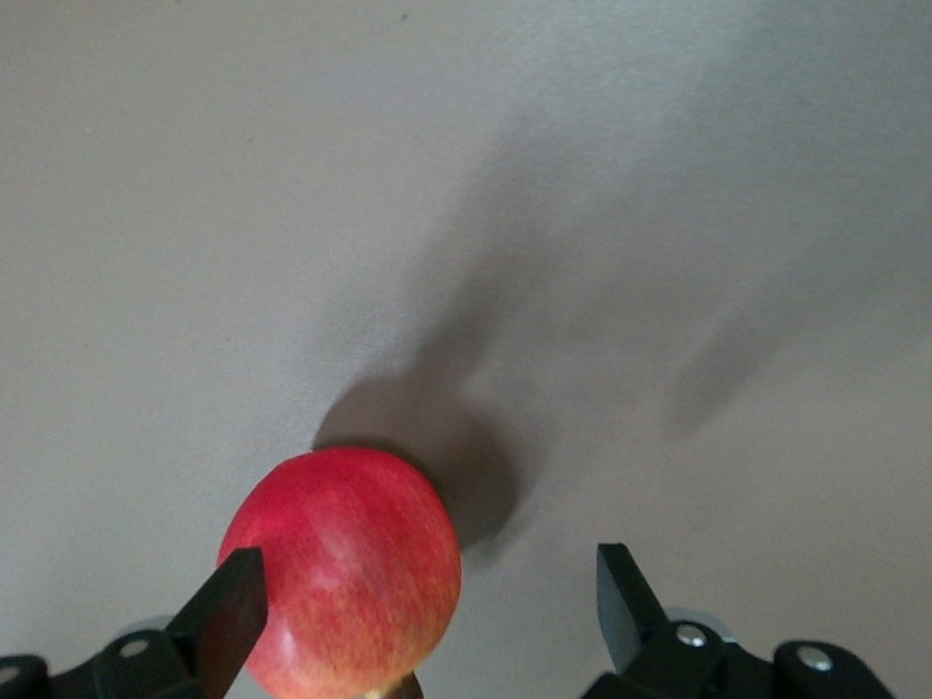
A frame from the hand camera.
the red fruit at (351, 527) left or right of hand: Left.
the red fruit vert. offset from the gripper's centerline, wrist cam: 1.4 cm up.
